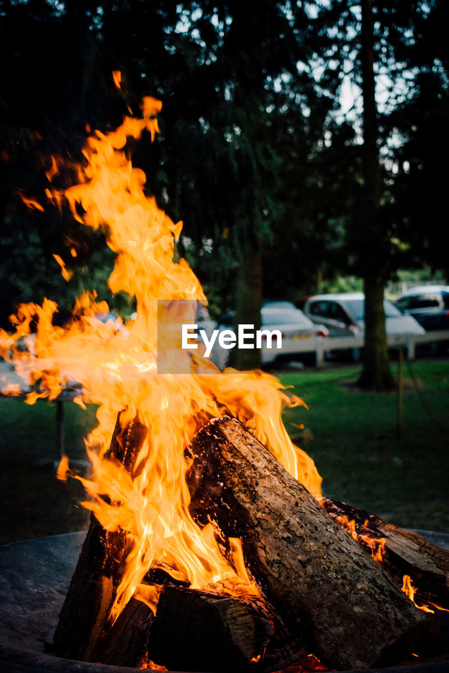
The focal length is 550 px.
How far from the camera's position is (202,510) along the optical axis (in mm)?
2105

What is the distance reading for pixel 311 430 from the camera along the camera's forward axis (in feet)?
25.1

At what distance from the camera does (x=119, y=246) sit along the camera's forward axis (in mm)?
2861

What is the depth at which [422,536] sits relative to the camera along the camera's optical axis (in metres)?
2.46

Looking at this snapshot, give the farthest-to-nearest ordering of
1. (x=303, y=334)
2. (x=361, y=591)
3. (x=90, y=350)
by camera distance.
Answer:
1. (x=303, y=334)
2. (x=90, y=350)
3. (x=361, y=591)

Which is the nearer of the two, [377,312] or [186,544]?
[186,544]

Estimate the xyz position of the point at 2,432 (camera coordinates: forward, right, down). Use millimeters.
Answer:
(8047, -3236, 1403)

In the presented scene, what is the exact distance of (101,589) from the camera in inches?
80.9

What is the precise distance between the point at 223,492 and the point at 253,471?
137mm

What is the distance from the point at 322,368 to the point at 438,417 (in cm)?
555

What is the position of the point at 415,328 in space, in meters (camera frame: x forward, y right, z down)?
(15.39, 5.34, -0.23)

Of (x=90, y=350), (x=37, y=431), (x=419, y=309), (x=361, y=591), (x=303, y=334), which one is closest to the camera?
(x=361, y=591)

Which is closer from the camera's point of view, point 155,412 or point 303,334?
point 155,412

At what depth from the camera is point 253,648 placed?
173cm

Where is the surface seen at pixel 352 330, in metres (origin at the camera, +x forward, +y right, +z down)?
(14.86, 3.45, -0.16)

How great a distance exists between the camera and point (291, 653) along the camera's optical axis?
182 cm

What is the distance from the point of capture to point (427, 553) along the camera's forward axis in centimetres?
223

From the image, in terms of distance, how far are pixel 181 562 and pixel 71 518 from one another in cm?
276

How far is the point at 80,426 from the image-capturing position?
8328 millimetres

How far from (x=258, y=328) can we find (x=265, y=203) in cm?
326

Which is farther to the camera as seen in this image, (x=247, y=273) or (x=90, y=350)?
(x=247, y=273)

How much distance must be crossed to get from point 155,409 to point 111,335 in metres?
0.69

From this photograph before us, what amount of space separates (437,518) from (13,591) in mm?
3401
